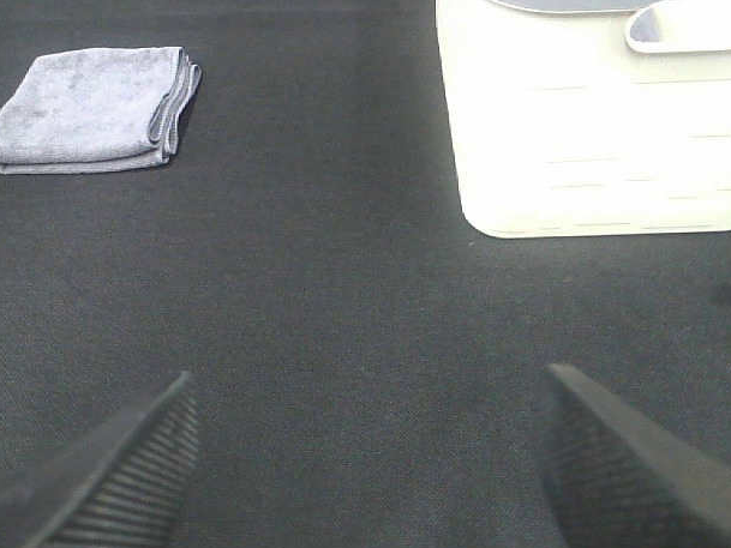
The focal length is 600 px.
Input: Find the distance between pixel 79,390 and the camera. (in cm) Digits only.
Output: 40.0
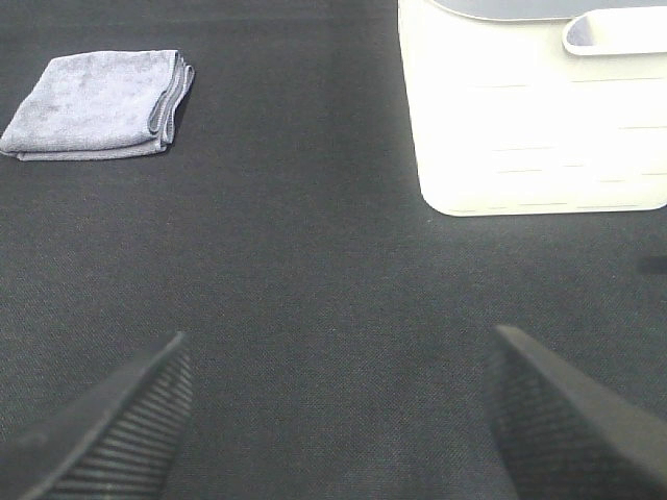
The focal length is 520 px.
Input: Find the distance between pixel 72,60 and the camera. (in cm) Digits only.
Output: 60.5
